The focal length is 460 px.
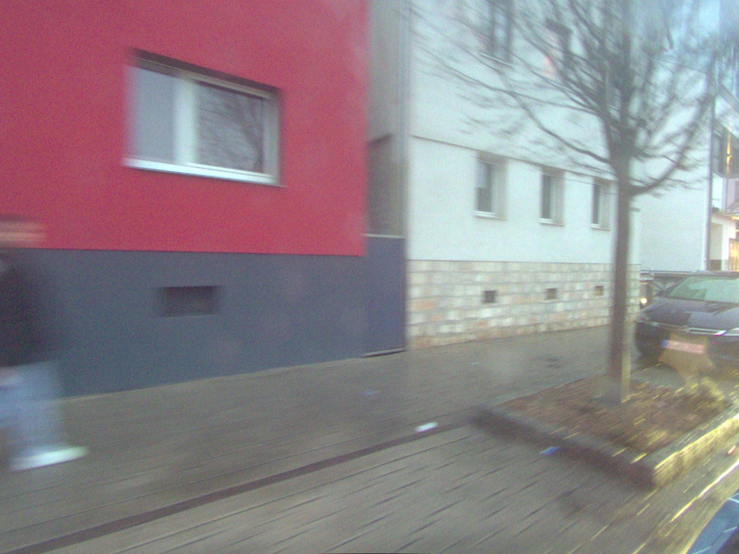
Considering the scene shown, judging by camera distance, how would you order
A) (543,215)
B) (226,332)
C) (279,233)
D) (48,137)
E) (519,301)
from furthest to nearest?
(543,215) > (519,301) > (279,233) > (226,332) > (48,137)

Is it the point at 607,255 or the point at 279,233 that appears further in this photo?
the point at 607,255

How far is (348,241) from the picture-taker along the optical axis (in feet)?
21.6

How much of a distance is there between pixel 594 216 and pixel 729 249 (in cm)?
933

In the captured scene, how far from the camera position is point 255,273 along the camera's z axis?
572 cm

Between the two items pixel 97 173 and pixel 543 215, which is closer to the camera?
pixel 97 173

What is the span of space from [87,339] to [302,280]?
2511 mm

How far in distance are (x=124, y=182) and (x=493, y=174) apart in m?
6.58

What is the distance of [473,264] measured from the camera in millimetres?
8260

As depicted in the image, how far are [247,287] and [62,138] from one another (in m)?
2.37

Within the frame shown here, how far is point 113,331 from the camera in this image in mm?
4774

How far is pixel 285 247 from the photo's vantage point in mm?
5957

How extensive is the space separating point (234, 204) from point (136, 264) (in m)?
1.27

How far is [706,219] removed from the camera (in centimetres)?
1467

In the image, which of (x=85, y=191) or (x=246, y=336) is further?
(x=246, y=336)

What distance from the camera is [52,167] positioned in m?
4.38

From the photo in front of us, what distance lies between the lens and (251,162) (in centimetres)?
609

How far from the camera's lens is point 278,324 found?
5.98 metres

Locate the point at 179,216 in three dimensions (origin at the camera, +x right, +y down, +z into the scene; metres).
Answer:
(-2.11, -0.65, 5.14)

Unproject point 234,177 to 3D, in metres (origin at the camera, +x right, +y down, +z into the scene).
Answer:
(-1.60, -1.14, 5.47)

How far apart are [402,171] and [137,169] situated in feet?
13.0

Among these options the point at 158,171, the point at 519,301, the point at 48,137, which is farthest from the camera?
the point at 519,301

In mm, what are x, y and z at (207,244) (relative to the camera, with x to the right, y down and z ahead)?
(-1875, -360, 5332)
